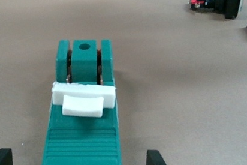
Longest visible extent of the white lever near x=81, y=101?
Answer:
0.026m
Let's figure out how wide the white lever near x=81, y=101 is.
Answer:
0.012m
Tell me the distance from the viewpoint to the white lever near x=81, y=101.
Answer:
0.149m
